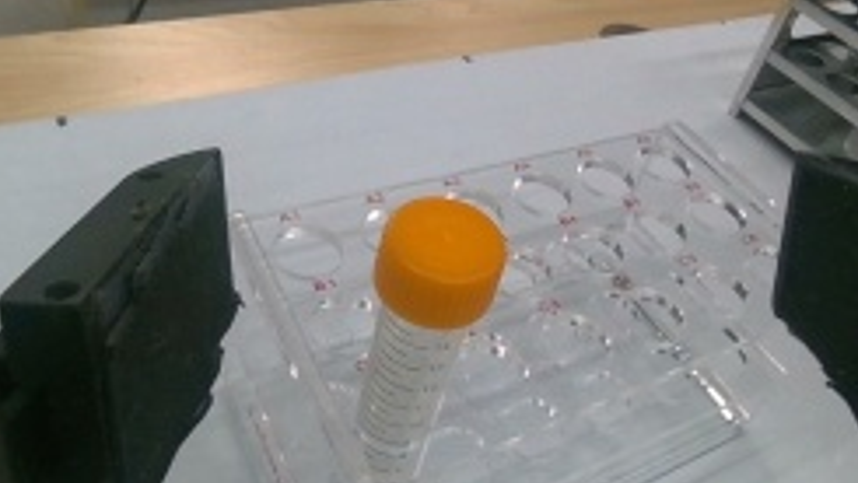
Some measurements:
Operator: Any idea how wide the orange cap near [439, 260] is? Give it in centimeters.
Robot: 1.9 cm.
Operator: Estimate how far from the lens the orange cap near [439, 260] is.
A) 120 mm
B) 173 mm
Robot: A
